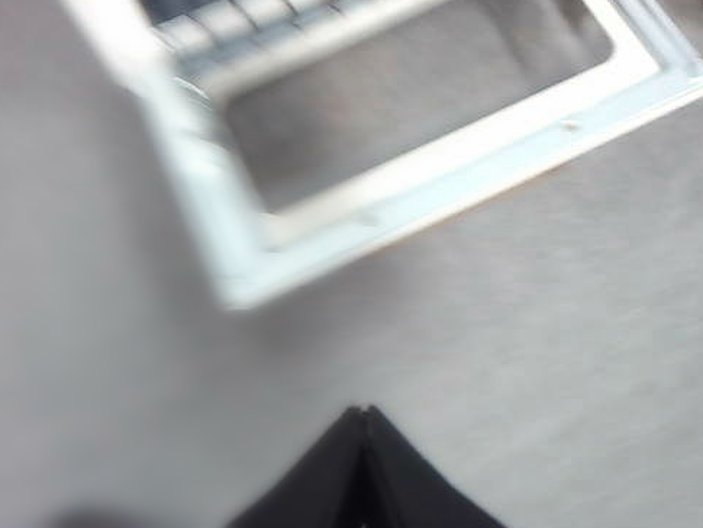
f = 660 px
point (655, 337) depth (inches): 15
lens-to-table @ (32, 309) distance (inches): 16
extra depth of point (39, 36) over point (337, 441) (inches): 14
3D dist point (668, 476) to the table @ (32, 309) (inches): 15
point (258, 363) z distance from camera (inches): 15
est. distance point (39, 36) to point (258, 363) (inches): 11
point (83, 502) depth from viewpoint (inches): 14
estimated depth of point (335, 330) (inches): 15
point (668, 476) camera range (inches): 14
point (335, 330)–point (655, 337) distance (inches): 7
